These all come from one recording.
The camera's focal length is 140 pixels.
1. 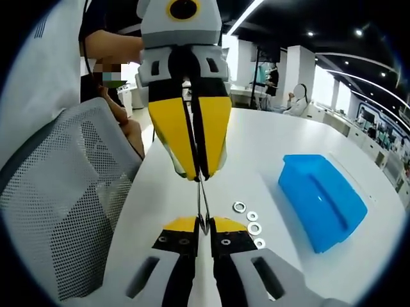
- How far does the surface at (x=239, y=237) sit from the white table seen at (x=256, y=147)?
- 28.3 centimetres
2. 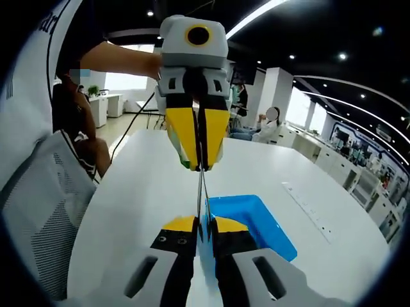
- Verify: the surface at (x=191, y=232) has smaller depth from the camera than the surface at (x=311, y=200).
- yes
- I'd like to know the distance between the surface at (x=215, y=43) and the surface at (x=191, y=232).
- 18.8 centimetres
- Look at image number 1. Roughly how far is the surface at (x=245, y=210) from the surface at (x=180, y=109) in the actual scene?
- 15.8 centimetres
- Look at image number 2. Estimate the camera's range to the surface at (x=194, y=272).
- 15.0 centimetres
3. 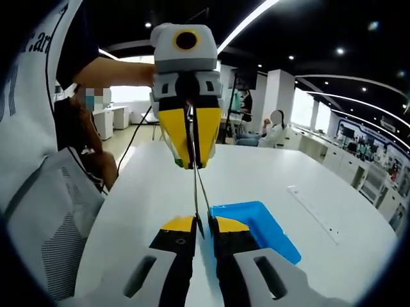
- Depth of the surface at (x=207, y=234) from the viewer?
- 23.9 centimetres
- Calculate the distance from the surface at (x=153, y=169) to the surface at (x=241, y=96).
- 177.1 centimetres
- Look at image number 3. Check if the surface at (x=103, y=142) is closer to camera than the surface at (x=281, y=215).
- no
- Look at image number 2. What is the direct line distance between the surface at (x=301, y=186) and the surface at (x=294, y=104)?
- 516.6 centimetres
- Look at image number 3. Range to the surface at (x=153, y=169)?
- 44.4 centimetres
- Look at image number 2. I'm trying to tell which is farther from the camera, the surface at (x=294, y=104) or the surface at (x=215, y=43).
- the surface at (x=294, y=104)
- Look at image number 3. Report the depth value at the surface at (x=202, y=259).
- 18.5 centimetres
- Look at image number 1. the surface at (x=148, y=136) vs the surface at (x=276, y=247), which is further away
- the surface at (x=148, y=136)
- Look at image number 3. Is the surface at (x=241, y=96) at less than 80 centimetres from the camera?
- no
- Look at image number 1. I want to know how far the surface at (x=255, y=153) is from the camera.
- 30.3 centimetres
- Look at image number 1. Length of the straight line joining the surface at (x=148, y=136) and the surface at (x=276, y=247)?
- 217.6 centimetres
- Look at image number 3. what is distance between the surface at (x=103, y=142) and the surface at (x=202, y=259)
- 333.2 centimetres
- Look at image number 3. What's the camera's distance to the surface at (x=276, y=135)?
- 191.8 centimetres
